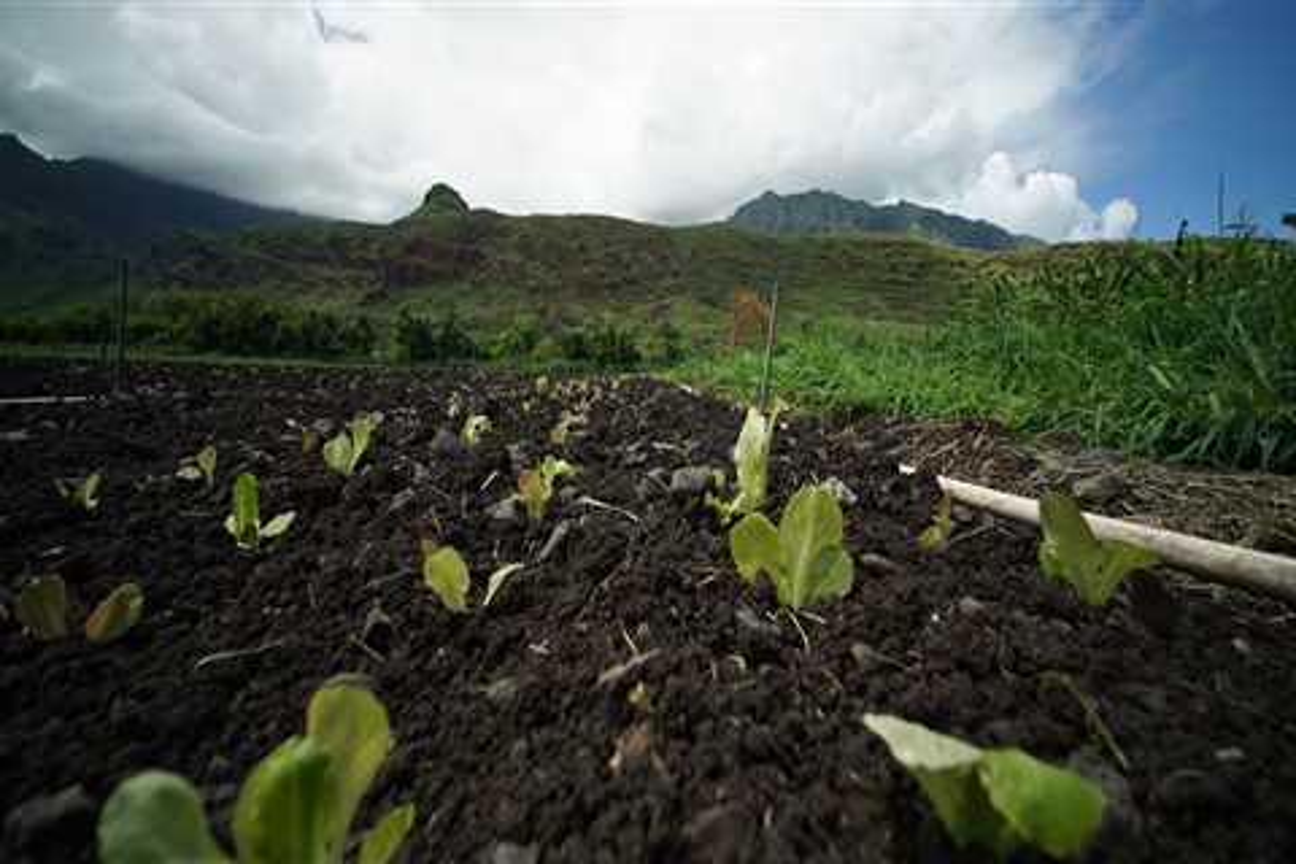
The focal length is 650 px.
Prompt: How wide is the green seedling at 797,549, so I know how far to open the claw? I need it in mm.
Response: 92 mm.

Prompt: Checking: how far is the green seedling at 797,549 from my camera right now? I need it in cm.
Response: 50 cm.

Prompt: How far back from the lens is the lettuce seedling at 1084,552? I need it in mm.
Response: 494 mm.

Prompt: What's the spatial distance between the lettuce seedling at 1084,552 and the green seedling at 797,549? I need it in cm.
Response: 22 cm.

